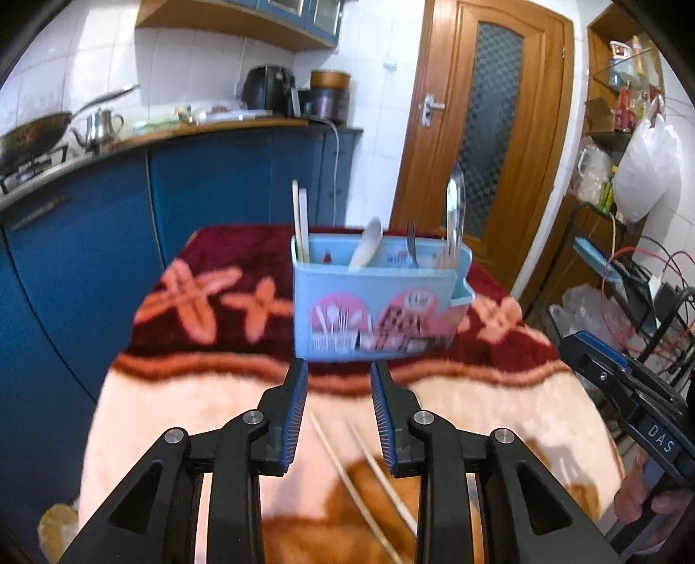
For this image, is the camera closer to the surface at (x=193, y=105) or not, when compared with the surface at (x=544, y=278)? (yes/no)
no
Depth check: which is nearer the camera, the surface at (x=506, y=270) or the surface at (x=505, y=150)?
the surface at (x=505, y=150)
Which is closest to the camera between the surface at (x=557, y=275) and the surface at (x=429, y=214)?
the surface at (x=557, y=275)
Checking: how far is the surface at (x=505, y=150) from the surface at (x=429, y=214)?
about 23.1 in
